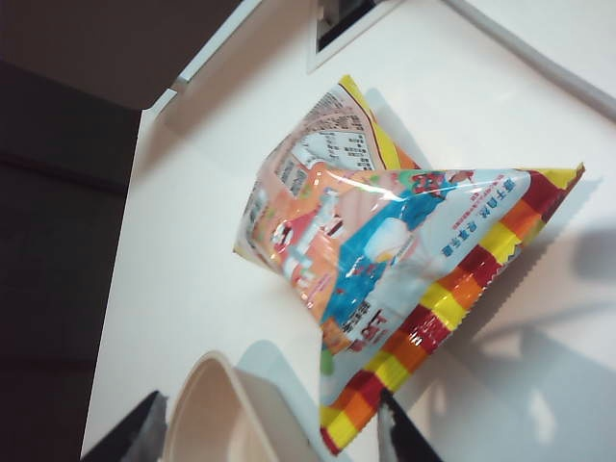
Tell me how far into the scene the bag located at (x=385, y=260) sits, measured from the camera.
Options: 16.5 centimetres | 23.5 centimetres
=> 16.5 centimetres
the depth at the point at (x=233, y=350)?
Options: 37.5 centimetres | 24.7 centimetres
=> 37.5 centimetres
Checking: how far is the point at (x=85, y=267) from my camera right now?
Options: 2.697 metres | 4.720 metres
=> 2.697 metres
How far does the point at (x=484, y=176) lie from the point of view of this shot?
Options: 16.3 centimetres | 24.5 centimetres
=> 16.3 centimetres
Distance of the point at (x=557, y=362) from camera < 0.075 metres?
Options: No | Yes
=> No
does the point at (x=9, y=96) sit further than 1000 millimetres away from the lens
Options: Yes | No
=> Yes
